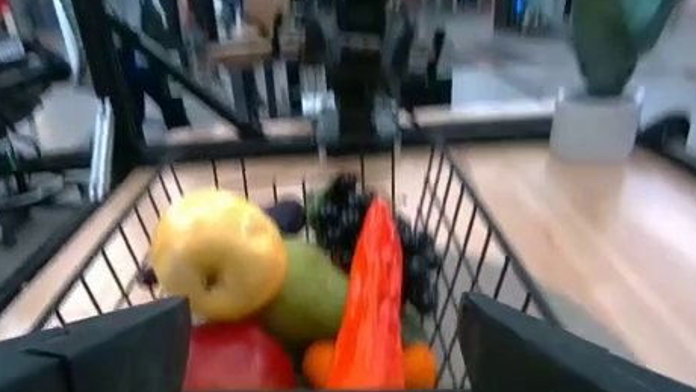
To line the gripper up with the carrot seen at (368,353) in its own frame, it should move 3.6 centimeters to the right and 9.2 centimeters down.
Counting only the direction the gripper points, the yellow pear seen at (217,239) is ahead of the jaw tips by 15.0 centimeters.
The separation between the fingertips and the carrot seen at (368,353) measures 16.0 centimeters.
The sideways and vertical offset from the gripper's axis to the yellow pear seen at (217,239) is 4.5 centimeters to the left and 3.7 centimeters down.
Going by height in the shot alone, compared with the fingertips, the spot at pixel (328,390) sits lower.
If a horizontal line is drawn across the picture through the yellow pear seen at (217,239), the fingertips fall below it.
